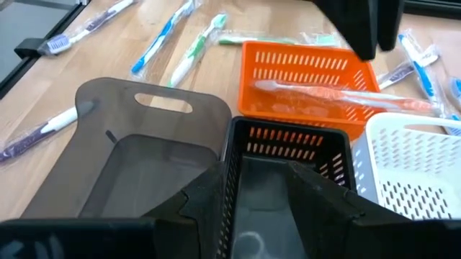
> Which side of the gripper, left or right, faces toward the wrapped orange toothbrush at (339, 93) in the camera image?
Right.
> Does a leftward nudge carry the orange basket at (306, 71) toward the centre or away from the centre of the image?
Toward the centre.
